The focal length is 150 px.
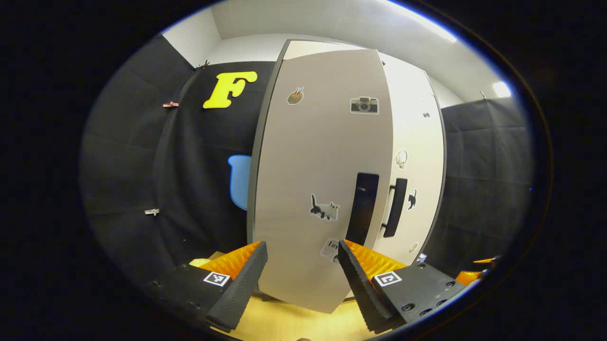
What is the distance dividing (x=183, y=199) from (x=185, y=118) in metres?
0.532

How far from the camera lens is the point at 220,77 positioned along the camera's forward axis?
2.183ft

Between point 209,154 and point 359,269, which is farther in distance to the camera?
point 209,154

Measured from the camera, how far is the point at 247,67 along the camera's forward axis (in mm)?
688

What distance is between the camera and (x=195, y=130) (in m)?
0.651

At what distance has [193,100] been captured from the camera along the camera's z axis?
64.2cm

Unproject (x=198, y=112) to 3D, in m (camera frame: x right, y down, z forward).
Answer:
(-0.602, -0.394, 0.652)

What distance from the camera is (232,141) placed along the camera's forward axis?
68.1 centimetres

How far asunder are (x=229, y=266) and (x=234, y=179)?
643mm

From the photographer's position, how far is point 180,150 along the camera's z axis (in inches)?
25.01

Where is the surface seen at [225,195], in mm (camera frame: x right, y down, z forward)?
(-390, 135, 679)

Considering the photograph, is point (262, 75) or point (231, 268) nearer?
point (231, 268)

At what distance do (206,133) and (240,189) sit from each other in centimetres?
39.0

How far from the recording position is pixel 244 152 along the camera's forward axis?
0.690 m

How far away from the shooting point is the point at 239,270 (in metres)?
0.082

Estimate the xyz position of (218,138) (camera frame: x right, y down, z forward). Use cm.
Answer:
(-43.0, -19.8, 67.1)

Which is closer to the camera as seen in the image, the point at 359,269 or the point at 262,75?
the point at 359,269

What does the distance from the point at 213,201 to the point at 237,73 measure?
2.844 ft

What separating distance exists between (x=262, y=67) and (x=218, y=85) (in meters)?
0.301

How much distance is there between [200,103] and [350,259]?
39.68 inches

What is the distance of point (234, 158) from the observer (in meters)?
0.665
